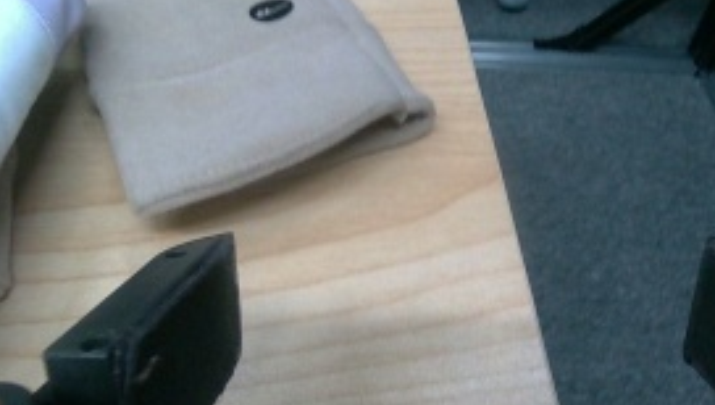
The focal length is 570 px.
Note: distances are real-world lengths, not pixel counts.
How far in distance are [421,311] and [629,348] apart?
2.500 feet

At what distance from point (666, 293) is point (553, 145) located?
1.115 feet

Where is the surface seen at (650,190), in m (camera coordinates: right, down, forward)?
(0.515, -0.021, 0.965)

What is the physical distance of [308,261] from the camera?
0.458ft

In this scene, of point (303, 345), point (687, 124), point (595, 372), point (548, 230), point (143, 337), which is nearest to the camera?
point (143, 337)

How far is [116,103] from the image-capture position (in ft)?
0.540

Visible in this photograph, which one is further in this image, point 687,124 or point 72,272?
point 687,124

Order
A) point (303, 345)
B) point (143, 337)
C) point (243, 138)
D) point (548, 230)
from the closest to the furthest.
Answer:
point (143, 337) < point (303, 345) < point (243, 138) < point (548, 230)

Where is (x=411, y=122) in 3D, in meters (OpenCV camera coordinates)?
(0.016, -0.023, 0.167)

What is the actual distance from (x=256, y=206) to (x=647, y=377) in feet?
2.511

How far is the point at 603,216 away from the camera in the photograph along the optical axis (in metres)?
0.927

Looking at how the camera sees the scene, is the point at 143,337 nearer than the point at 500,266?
Yes

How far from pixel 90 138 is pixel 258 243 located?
6.3cm

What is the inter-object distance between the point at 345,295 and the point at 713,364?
0.252 ft

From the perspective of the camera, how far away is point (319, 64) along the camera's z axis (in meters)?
0.172

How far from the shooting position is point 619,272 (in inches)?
33.59

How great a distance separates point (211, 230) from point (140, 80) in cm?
5.6

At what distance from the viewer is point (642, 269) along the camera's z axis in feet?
2.805

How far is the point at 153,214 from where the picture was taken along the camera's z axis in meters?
0.136

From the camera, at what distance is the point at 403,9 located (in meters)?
0.215

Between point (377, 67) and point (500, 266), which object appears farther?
point (377, 67)

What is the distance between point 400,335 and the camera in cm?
12.6

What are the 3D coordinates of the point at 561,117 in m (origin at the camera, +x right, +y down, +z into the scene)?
(0.398, -0.166, 1.094)
